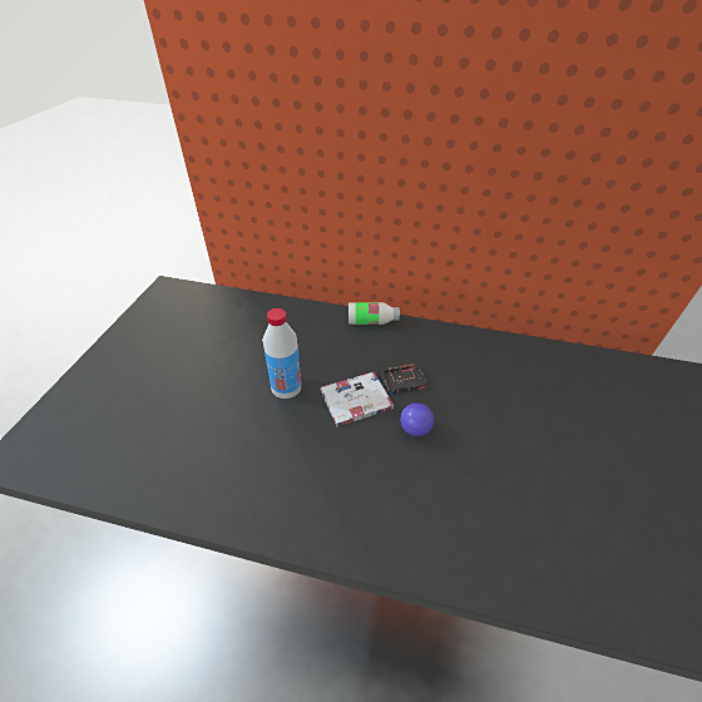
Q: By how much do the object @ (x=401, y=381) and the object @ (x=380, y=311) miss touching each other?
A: 0.127 m.
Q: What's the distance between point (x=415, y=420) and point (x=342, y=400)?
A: 0.146 m.
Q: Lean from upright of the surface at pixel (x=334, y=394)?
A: 88°.
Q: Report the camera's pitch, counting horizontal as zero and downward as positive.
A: 45°.
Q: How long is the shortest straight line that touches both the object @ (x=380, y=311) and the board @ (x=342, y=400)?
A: 0.138 m.
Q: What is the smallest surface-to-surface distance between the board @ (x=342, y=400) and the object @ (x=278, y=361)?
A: 0.037 m.
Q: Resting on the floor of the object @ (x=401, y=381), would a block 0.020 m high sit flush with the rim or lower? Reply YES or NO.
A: NO.
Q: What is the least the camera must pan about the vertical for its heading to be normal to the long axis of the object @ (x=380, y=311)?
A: 0°.
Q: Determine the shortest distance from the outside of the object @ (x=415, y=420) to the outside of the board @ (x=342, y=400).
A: 0.032 m.
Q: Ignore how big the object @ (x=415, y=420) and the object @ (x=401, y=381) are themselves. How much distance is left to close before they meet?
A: 0.057 m.
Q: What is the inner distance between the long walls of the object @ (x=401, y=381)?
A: 0.050 m.
